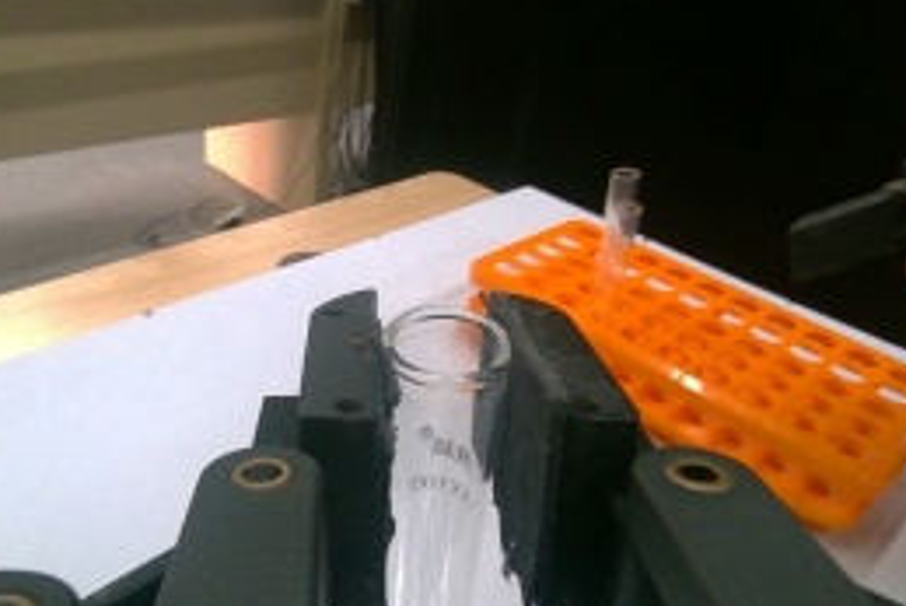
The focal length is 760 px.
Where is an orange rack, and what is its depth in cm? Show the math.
Location: (757, 387)
Edges: (485, 257), (901, 465)
Span in pixels = sqrt((901 - 485)^2 + (465 - 257)^2) = 465 px
Real span ≈ 24.0 cm
Depth = focal length * real span / span in pixels = 760 * 24.0 / 465 = 39.2 cm
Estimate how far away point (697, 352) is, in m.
0.409
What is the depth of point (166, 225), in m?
2.055
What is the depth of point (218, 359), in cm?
44.4
